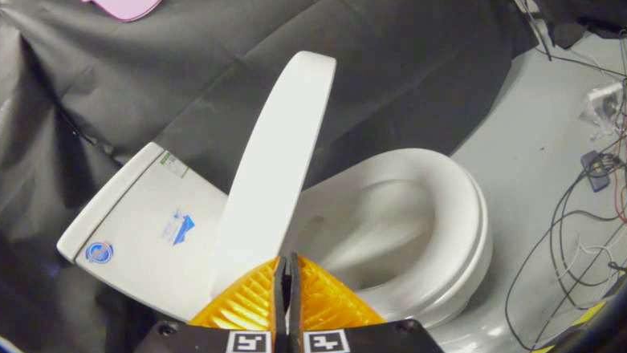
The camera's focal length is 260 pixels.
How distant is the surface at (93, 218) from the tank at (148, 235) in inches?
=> 3.9
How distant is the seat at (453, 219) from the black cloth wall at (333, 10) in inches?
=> 23.5
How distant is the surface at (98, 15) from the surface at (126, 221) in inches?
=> 28.0
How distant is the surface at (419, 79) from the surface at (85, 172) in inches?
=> 38.5
